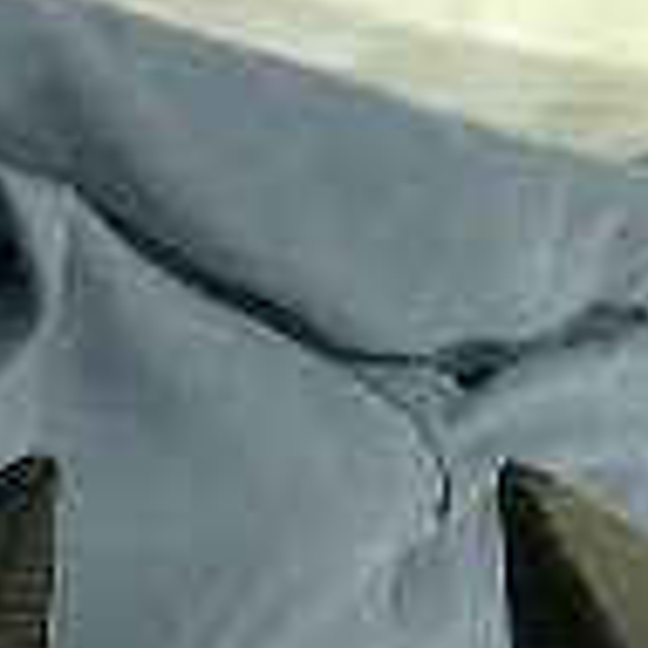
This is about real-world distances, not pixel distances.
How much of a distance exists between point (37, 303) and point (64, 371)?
0.024 m

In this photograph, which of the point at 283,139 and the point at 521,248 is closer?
the point at 283,139

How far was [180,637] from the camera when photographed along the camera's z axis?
12.60 inches

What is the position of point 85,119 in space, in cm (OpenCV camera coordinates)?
(-3.6, -3.1, 24.4)

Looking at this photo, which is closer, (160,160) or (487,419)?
(160,160)

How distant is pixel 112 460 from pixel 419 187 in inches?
3.50

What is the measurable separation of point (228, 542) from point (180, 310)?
6.0cm

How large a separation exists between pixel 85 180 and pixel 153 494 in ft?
0.230

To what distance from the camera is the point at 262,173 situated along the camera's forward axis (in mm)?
287

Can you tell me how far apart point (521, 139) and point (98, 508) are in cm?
13.3

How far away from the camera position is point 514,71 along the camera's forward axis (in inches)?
13.89

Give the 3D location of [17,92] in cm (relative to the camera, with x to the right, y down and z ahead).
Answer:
(-4.4, -3.3, 23.3)

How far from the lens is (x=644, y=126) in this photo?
1.383 feet

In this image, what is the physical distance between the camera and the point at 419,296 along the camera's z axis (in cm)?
34.3

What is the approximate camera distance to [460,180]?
342 millimetres

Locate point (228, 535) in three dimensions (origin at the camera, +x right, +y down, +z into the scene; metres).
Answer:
(-0.018, 0.041, 0.318)

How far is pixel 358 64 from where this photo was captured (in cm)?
30.6

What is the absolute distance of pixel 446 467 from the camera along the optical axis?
379mm

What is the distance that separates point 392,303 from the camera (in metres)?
0.335

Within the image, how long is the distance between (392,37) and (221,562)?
107 mm
